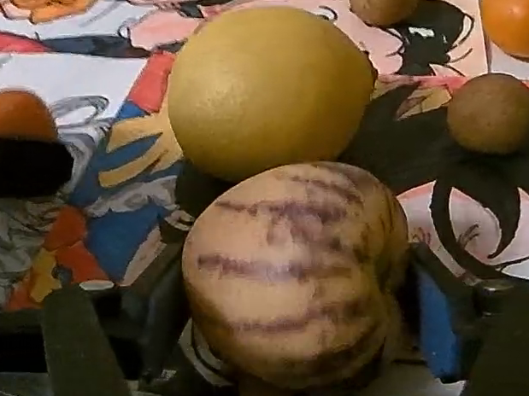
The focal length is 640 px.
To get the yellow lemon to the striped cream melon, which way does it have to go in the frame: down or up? down
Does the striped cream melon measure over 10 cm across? No.
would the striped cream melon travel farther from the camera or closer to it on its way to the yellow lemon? farther
